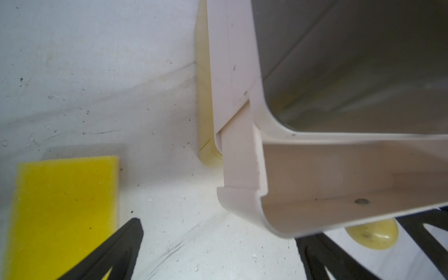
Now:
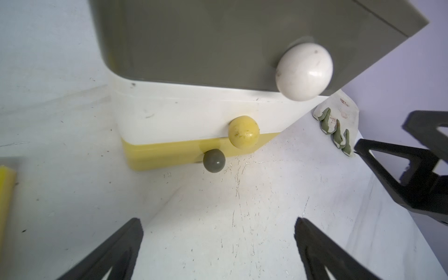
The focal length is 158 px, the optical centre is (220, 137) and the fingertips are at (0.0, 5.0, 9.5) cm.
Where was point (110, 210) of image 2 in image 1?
[193, 201]
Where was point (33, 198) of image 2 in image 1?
[134, 183]
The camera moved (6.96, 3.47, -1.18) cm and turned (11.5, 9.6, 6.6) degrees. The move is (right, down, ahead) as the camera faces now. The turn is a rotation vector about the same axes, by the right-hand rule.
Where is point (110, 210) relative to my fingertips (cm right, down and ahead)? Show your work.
In image 1: (193, 201)
Lens distortion: small
Without the rotation = (193, 201) rotated by (-11.5, -9.6, -6.6) degrees = (171, 251)
Disparity in x = 171 − 110 = 61 px
Pixels from centre = 171 − 220 = -49 px
Depth = (focal length × move right − pixels from centre × move ahead) ÷ disparity = (158 × 6.96 − (-49) × (-1.18)) ÷ 61 = (1099.68 − 57.82) ÷ 61 = 1041.86 ÷ 61 = 17.1 cm
Right of the camera ≈ -12.0 cm
Down from the camera ≈ 7.4 cm
Offset = (right, down, depth) − fingertips = (-12.0, 7.4, 17.1) − (0.0, 5.0, 9.5) = (-12.0, 2.4, 7.6) cm
Between the fingers? no
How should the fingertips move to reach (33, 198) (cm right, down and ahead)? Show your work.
In image 1: (134, 183)
Lens distortion: small
Without the rotation = (134, 183) rotated by (-11.5, -9.6, -6.6) degrees = (94, 242)
Disparity in x = 94 − 33 = 61 px
Pixels from centre = 94 − 220 = -126 px
Depth = (focal length × move right − pixels from centre × move ahead) ÷ disparity = (158 × 6.96 − (-126) × (-1.18)) ÷ 61 = (1099.68 − 148.68) ÷ 61 = 951 ÷ 61 = 15.6 cm
Right of the camera ≈ -18.6 cm
Down from the camera ≈ 5.7 cm
Offset = (right, down, depth) − fingertips = (-18.6, 5.7, 15.6) − (0.0, 5.0, 9.5) = (-18.6, 0.7, 6.1) cm
Between the fingers? no
